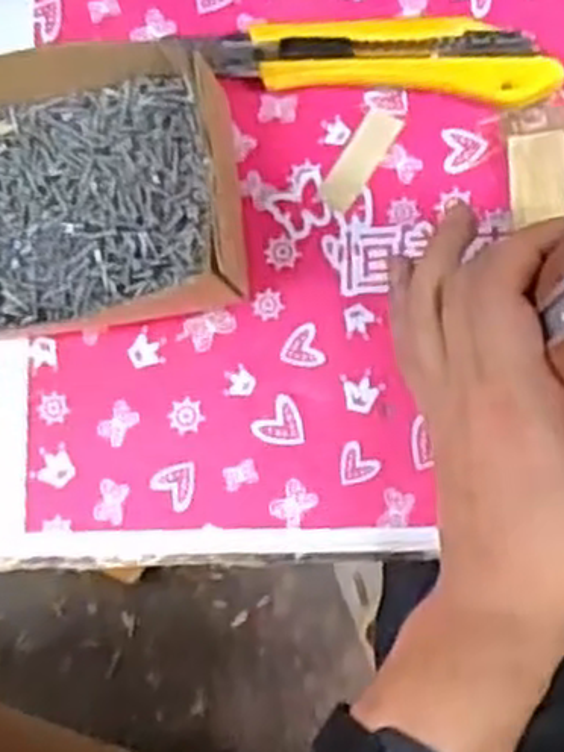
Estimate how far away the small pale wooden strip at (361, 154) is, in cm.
49.1
